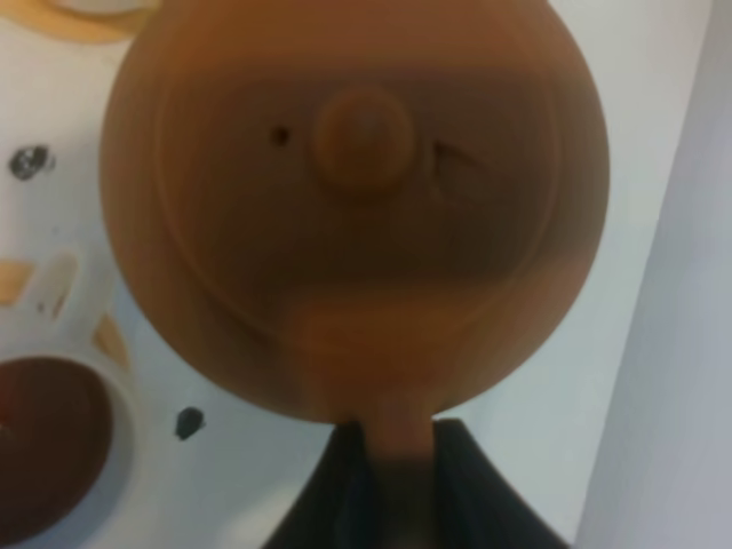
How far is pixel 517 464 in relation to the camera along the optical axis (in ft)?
1.16

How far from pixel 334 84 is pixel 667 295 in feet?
1.15

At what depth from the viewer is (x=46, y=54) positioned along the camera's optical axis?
0.552 ft

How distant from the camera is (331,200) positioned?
135 millimetres

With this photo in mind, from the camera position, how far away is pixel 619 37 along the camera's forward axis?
330 millimetres

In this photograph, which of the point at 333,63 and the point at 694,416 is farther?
the point at 694,416

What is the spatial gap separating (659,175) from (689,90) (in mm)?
50

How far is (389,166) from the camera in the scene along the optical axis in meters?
0.14

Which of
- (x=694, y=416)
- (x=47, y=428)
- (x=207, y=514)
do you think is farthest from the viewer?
(x=694, y=416)

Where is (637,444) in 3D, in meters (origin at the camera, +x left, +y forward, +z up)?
(-0.167, 0.436, -0.104)

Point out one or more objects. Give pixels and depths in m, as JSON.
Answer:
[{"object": "teapot", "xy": [356, 216], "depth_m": 0.135}]

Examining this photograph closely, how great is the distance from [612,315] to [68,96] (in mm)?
306

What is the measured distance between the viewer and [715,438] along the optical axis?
0.41 metres

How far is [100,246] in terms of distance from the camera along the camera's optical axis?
0.19 m

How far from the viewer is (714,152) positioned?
16.54 inches

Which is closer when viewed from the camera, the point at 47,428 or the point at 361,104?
the point at 361,104

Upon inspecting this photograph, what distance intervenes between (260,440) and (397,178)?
133 mm

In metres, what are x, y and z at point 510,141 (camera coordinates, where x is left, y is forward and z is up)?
(-0.028, 0.135, 0.026)
